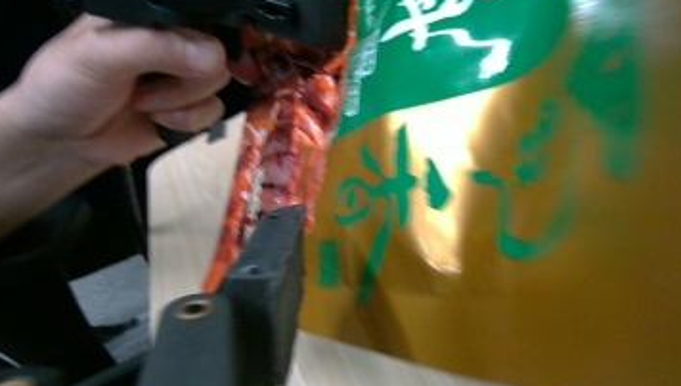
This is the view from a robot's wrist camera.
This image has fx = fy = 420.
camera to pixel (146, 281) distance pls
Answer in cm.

138.1 cm

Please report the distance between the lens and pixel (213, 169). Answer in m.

0.408 m

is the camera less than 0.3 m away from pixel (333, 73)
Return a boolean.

true

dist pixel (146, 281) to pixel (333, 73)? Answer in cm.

141.5 cm

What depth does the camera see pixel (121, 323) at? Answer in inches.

49.0 in

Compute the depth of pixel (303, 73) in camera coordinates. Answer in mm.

178 mm

